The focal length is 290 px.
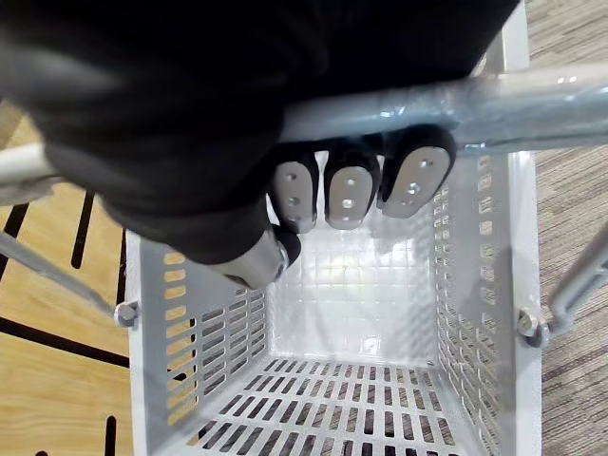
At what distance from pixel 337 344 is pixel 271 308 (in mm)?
96

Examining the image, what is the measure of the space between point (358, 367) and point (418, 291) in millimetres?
112

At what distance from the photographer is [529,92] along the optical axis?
0.203ft

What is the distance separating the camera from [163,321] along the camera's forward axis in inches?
9.02

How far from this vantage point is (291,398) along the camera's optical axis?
27.9 cm

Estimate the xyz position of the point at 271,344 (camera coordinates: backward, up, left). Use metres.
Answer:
(-0.375, -0.138, 0.033)

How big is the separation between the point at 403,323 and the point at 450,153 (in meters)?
0.306

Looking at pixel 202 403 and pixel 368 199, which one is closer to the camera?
pixel 368 199

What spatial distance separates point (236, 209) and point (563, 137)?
81 mm

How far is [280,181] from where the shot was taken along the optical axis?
0.082 metres

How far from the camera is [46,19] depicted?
3.6cm

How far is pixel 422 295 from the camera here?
1.086 feet

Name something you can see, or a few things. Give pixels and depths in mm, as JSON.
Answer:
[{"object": "empty basket", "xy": [342, 286], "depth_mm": 356}]

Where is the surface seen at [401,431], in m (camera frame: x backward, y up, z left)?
(-0.229, -0.155, -0.084)

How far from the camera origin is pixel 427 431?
0.758ft

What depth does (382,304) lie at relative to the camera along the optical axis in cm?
34.4

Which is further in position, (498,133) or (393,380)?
(393,380)

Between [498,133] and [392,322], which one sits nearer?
[498,133]
